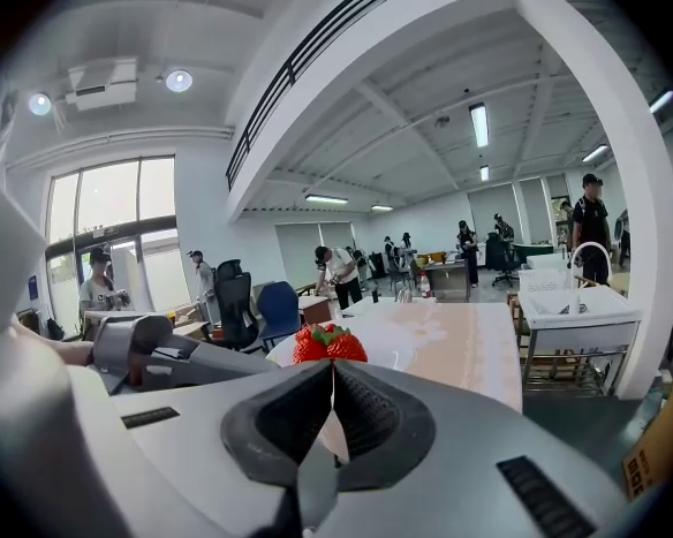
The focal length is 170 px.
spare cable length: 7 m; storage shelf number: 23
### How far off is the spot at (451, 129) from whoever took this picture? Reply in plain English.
Looks like 2.05 m.

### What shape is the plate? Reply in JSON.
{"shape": "round"}

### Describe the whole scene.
A wide-angle view looks past a grey gripper toward a table with red strawberries on a white plate. Behind it is a bright, white-walled room with office chairs, a white sink on the right and large windows on the left. Several people, many wearing dark caps, are spread around the room.

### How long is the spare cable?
The spare cable is 7 m long.

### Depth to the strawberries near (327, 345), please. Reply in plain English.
The strawberries near (327, 345) sits about 0.16 m away.

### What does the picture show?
A gripper's dark jaws point at red strawberries on a table in a large white room where several people are standing or working.

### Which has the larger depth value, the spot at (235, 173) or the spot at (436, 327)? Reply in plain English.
The spot at (235, 173) is more distant.

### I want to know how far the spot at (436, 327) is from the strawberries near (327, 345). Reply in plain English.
Roughly 0.52 m.

